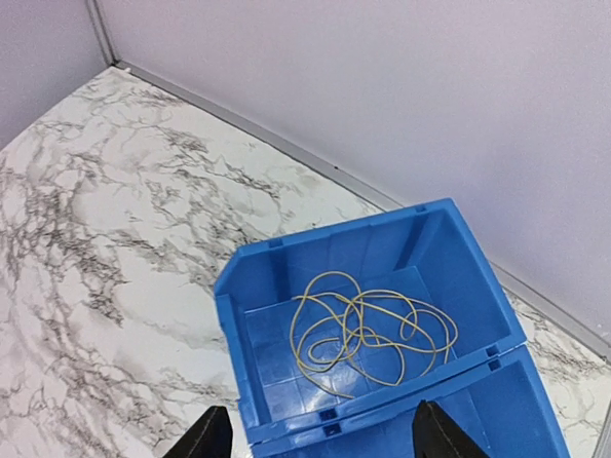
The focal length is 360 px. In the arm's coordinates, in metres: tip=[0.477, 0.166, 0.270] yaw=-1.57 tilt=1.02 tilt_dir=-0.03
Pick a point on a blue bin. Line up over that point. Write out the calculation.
Blue bin: pixel (418, 252)
Spot straight below the gripper: (310, 436)
Error right in the image: about 0.119 m
Error up in the image: about 0.189 m
Image right, in the arm's axes = (cos(yaw), sin(yaw)) = (cos(-1.57), sin(-1.57)) = (0.001, -1.000)
Image up, in the arm's axes = (-sin(yaw), cos(yaw)) = (1.000, 0.001)
Move = error right * image right + error up * image up = 0.119 * (0.001, -1.000) + 0.189 * (1.000, 0.001) = (0.189, -0.119) m
Target = tip + move = (0.477, 0.166) + (0.189, -0.119) = (0.666, 0.047) m
Length of the move = sqrt(0.189^2 + (-0.119)^2) = 0.223 m
Lined up to begin with (within 0.02 m)? 0.223 >= 0.02, so no
